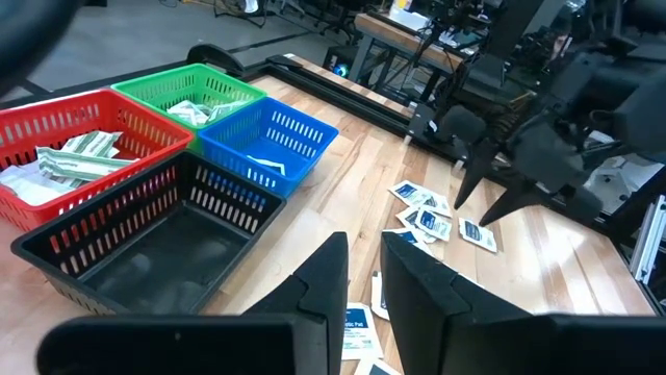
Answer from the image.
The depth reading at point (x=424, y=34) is 180 centimetres.
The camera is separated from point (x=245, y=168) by 34 centimetres.
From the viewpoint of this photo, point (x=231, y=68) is 57 centimetres away.
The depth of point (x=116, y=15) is 284 centimetres.
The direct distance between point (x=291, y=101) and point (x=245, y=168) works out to 31 centimetres.
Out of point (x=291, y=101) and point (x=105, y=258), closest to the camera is point (x=105, y=258).
